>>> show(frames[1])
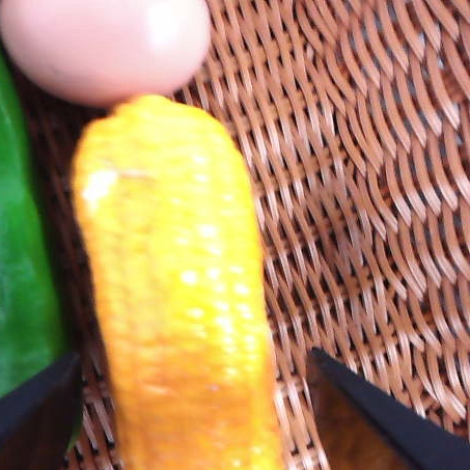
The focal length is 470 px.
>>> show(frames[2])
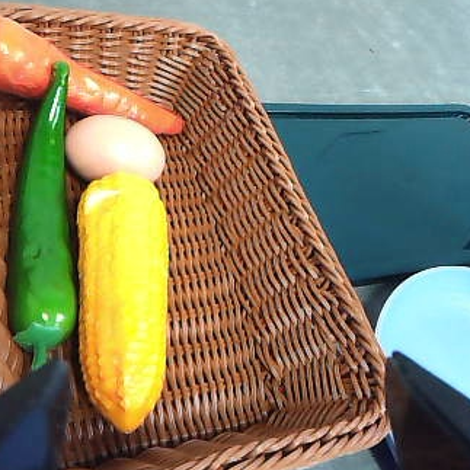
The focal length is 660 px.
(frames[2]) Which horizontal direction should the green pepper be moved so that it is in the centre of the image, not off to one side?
Right.
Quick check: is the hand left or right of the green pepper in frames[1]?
Right.
